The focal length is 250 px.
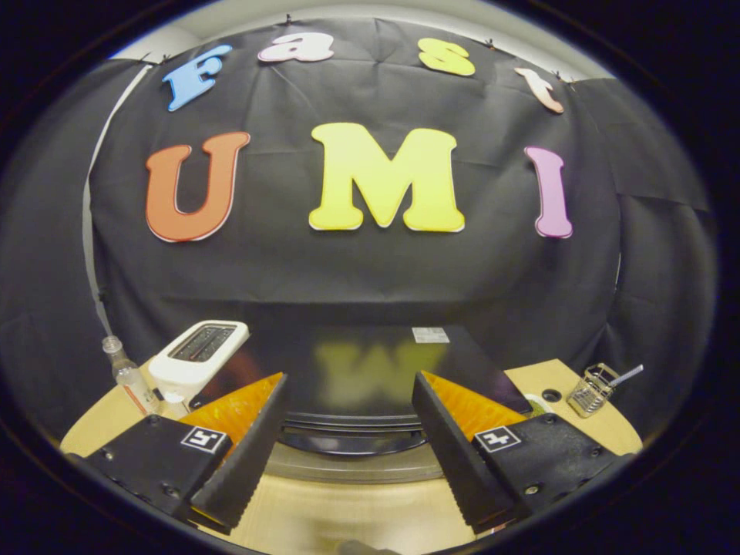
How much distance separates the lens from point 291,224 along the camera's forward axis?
500 millimetres

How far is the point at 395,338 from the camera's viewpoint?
0.33m

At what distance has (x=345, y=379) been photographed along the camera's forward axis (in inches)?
9.13

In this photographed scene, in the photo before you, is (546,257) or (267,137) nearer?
(267,137)

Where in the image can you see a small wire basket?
(590,389)

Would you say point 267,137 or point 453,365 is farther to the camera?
point 267,137

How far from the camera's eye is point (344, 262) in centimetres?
52.4

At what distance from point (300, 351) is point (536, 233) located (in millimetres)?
633

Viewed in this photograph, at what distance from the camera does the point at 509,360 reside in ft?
2.00

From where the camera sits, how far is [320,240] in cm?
51.2

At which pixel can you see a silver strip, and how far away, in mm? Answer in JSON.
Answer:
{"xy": [354, 466], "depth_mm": 225}

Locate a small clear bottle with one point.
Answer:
[125, 374]

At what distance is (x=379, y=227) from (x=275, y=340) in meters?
0.34

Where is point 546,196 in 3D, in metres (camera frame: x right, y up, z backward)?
(0.487, 0.252, -0.510)

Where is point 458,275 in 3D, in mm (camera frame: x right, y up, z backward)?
(204, 6, -549)

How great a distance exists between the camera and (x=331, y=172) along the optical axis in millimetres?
496

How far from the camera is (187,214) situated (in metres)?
0.46

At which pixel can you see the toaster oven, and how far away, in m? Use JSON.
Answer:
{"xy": [354, 362], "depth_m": 0.265}

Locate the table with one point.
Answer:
(331, 516)

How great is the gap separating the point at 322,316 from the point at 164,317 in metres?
0.44

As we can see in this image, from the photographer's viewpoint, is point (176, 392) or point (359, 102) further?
point (359, 102)

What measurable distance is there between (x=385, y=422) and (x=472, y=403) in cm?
10.2

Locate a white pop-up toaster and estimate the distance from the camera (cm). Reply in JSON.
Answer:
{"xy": [196, 358], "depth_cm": 27.8}
